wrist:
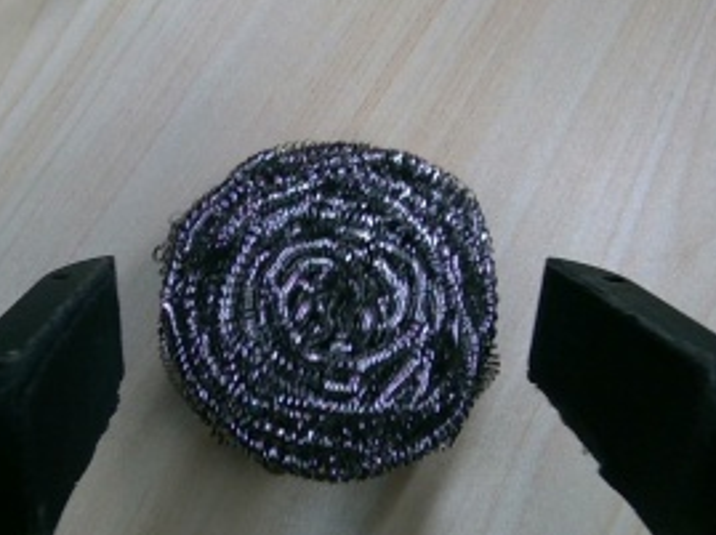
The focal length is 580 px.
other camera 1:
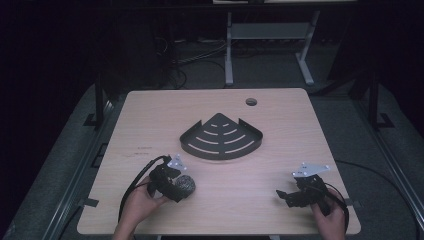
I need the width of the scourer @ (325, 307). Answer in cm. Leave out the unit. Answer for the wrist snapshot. 5.4
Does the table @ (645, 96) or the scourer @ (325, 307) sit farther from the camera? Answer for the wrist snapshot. table
